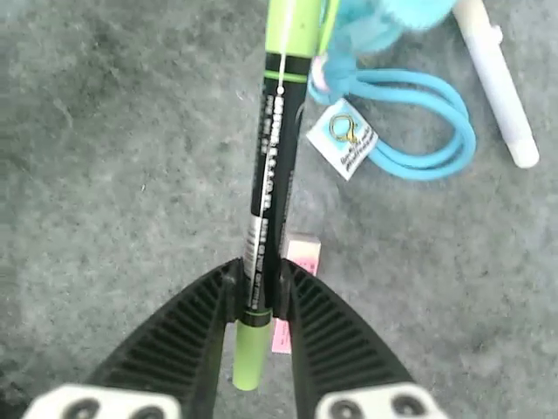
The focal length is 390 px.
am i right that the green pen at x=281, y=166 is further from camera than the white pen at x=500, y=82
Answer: no
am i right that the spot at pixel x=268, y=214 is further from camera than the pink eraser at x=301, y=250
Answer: no
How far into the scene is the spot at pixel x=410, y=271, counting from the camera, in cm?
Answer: 21.2
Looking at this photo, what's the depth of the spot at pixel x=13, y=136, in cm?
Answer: 18.3
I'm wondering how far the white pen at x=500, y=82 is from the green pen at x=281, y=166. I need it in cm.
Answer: 14.1
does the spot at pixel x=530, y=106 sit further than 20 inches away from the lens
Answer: no
